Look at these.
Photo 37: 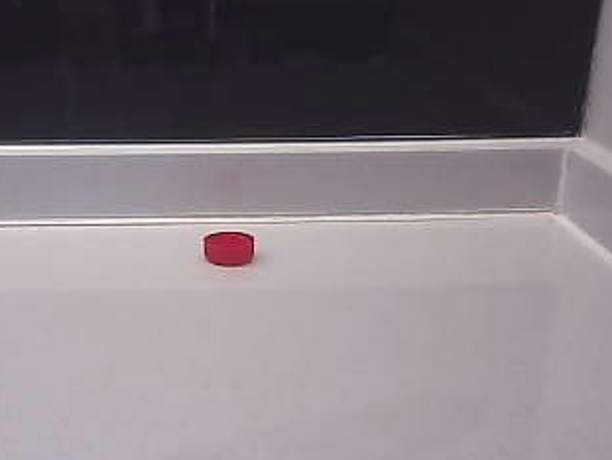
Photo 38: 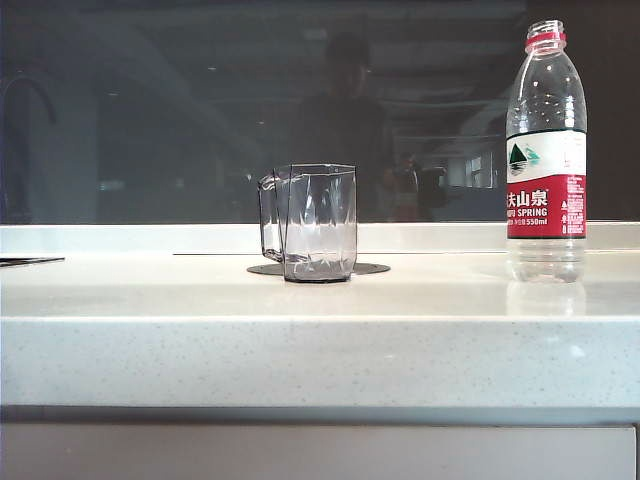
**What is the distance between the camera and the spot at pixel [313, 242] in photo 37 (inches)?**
24.4

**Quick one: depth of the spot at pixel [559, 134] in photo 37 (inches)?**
27.5

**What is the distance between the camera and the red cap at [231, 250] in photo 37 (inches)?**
22.6

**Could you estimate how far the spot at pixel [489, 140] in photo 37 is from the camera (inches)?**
27.0

